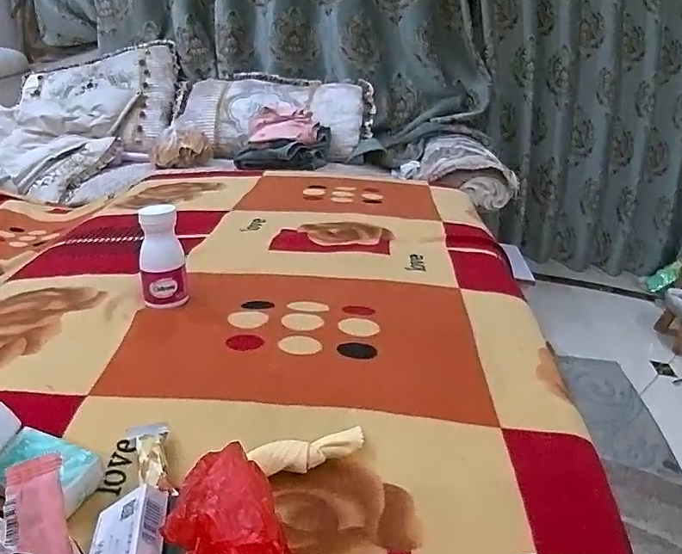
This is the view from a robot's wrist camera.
Of point column 34, row 167 and point column 80, row 42, the one nearer the lens is point column 34, row 167.
Comparing point column 513, row 169 and point column 174, row 432, the smaller distance from the camera belongs to point column 174, row 432.
Looking at point column 461, row 426 and point column 263, row 498, the one further back is point column 461, row 426.
Relative to the camera, point column 554, row 288 sits at a depth of 1.96 m.
